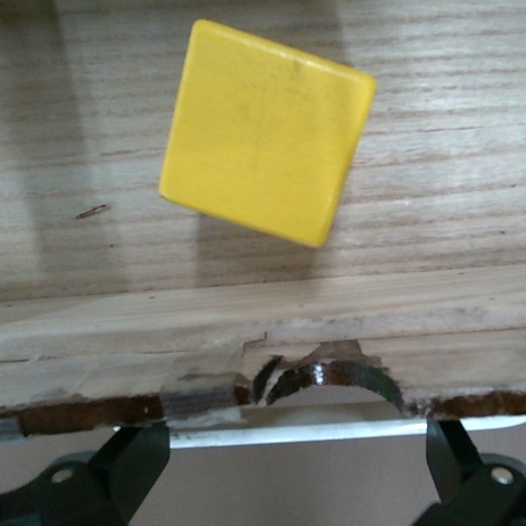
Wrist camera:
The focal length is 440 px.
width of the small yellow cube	48 mm
